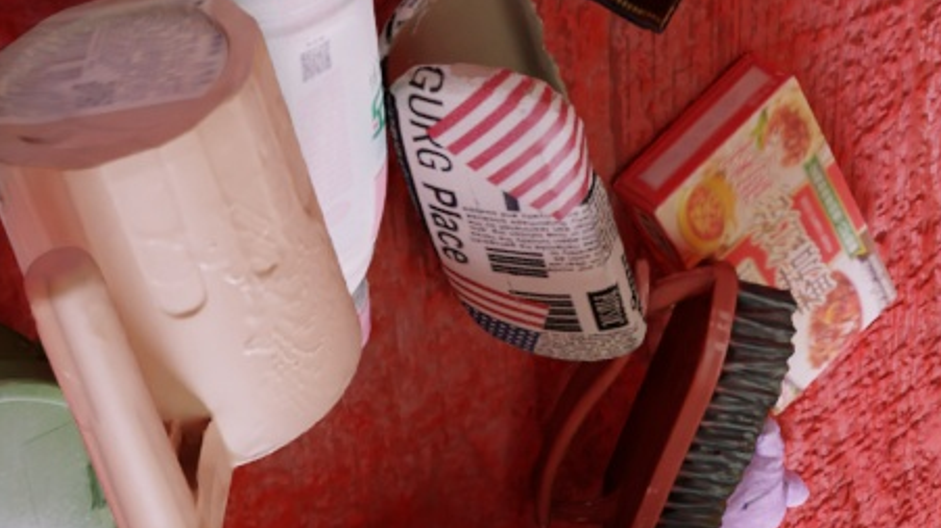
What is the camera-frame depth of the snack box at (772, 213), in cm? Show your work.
Edge pixels: (683, 112), (856, 340)
Actual size parallel to the image plane ≈ 11.2 cm
Size in the image = √((856 − 683)² + (340 − 112)²) = 286 px
Focal length ≈ 1910 px
Depth = focal length × actual size / size in the image = 1910 × 11.2 / 286 = 74.8 cm
